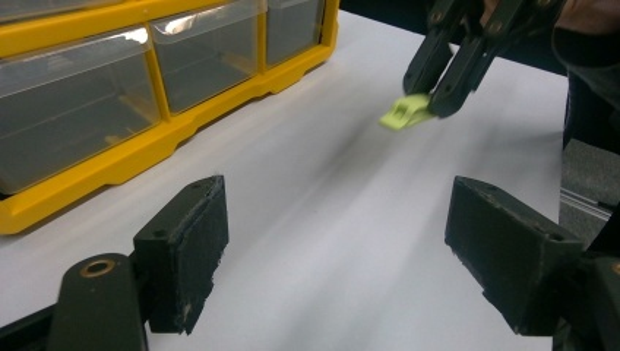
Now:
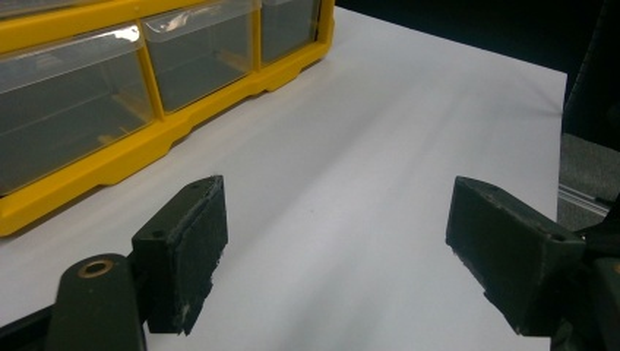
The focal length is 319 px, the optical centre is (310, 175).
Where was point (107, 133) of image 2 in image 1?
[114, 134]
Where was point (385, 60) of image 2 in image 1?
[388, 63]
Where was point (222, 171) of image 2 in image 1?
[224, 171]
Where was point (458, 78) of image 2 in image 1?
hidden
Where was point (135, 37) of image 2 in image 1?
[144, 39]
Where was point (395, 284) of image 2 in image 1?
[397, 285]
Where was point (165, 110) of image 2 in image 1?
[171, 111]
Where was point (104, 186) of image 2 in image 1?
[110, 186]
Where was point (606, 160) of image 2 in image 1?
[608, 164]
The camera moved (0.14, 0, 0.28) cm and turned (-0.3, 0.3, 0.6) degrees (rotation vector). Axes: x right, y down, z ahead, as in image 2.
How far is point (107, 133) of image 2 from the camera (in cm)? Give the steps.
In image 1: (114, 134)
Lens distortion: small
With the camera's turn undone = (114, 134) rotated by (0.3, -0.3, -0.6) degrees = (111, 134)
Shift in x = 111 - 107 = 4 px, too small to triangulate
Depth by eye ≈ 24.0 cm
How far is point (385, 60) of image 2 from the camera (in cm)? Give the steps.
In image 1: (388, 63)
Lens distortion: small
With the camera's turn undone = (388, 63) rotated by (0.3, -0.3, -0.6) degrees = (385, 60)
Shift in x = 385 - 385 = 0 px, too small to triangulate
Depth by eye ≈ 45.3 cm
